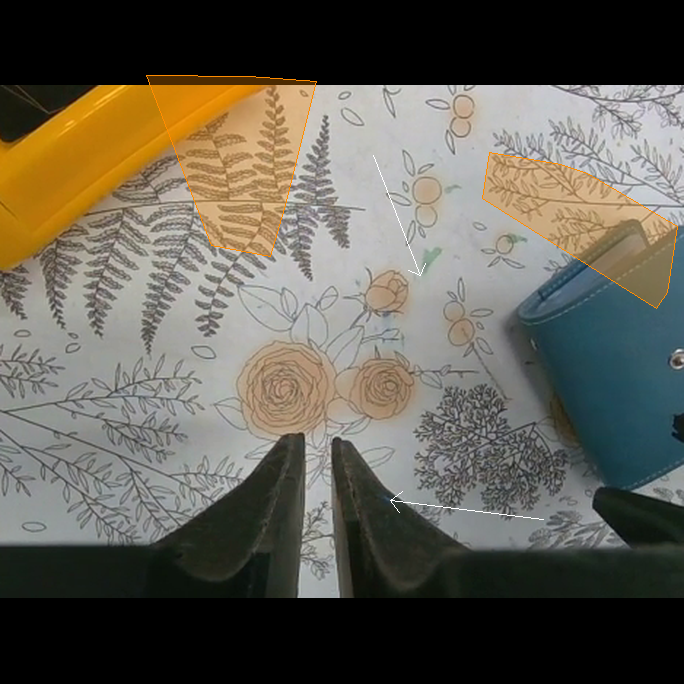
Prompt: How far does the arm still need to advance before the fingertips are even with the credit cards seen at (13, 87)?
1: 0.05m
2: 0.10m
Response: 2

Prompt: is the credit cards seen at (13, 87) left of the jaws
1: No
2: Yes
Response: 2

